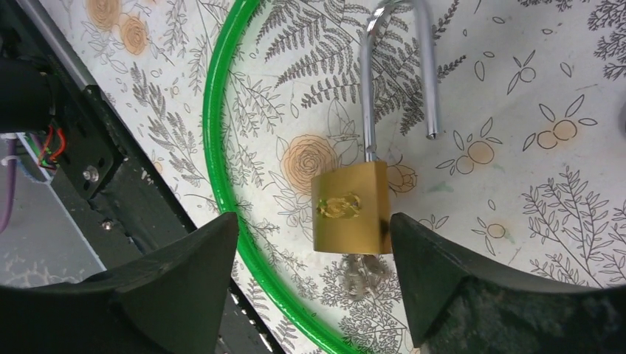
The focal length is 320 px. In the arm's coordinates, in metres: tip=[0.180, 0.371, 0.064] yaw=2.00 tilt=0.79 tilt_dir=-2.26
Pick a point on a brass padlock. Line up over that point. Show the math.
Brass padlock: pixel (348, 189)
Where the gripper would land: (329, 209)
Gap right in the image ≈ 0.011 m
Gap up in the image ≈ 0.012 m
Image right, in the arm's axes = (cos(yaw), sin(yaw)) = (cos(2.00), sin(2.00)) = (-0.416, 0.909)
Image up, in the arm's axes = (-sin(yaw), cos(yaw)) = (-0.909, -0.416)
Move = gap right · image right + gap up · image up = 0.011 · (-0.416, 0.909) + 0.012 · (-0.909, -0.416) = (-0.015, 0.005) m
Goal = tip + move = (0.180, 0.371) + (-0.015, 0.005) = (0.165, 0.376) m
Length of the move = √((-0.015)² + 0.005²) = 0.016 m
Already lined up (within 0.02 m)? 0.016 < 0.02, so yes
